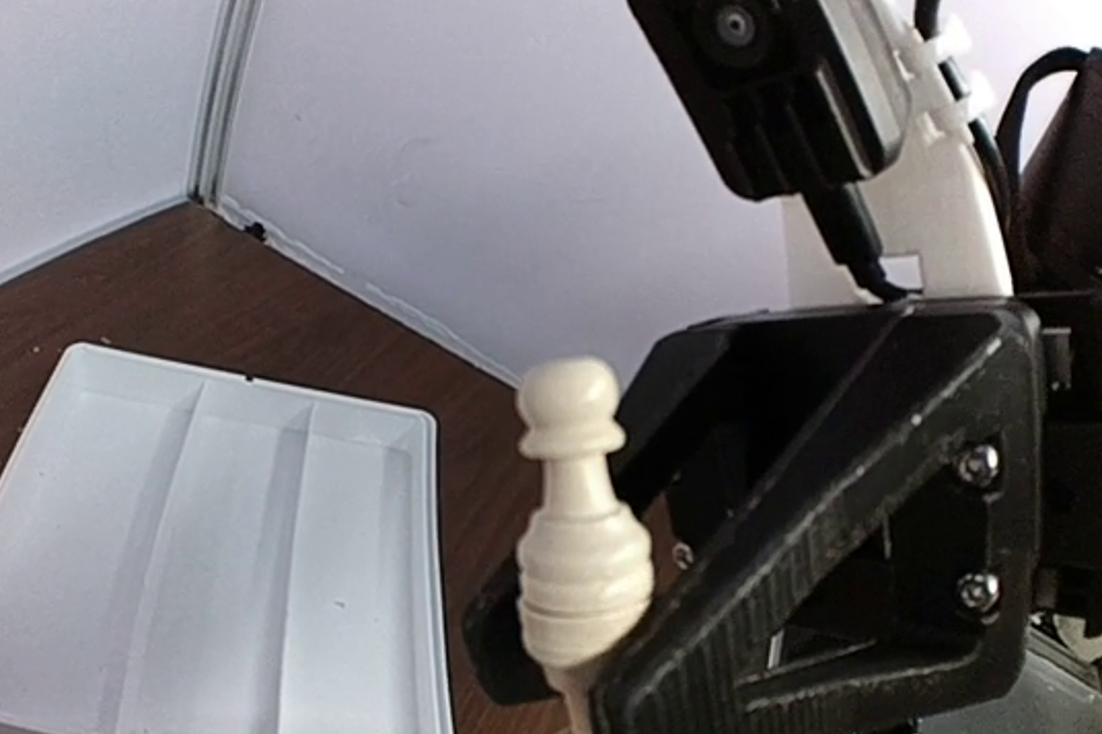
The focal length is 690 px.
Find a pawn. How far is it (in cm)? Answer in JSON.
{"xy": [584, 552], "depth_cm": 7.5}
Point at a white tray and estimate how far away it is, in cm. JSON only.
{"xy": [198, 597], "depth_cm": 34.3}
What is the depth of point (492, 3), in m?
0.51
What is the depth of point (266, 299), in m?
0.56
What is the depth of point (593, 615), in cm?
7.5
